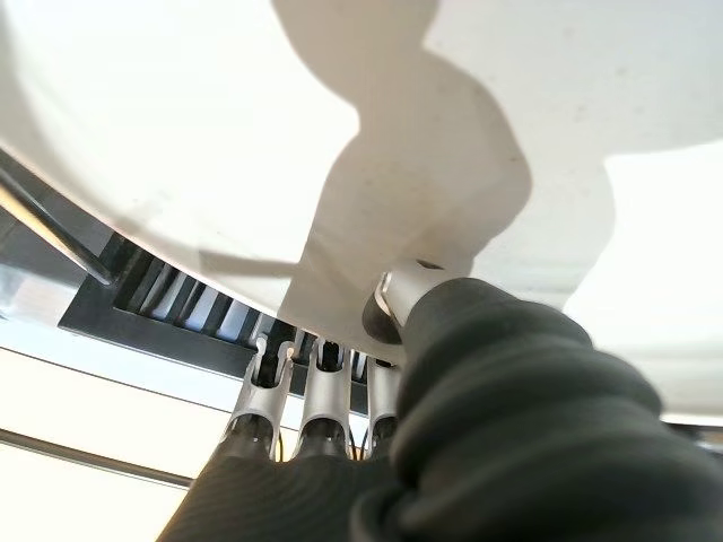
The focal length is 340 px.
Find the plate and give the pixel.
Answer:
(225,113)

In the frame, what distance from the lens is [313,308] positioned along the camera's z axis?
0.119 m
